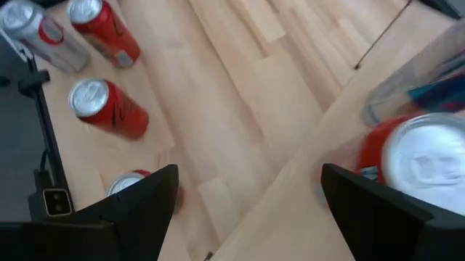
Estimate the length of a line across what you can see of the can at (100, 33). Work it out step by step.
Real size ≈ 6.2 cm
Edges: (90, 44), (117, 16)
Size in pixels = √((117 − 90)² + (44 − 16)²) = 39 px
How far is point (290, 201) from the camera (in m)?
0.225
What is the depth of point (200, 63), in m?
0.442
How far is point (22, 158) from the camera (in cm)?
130.7
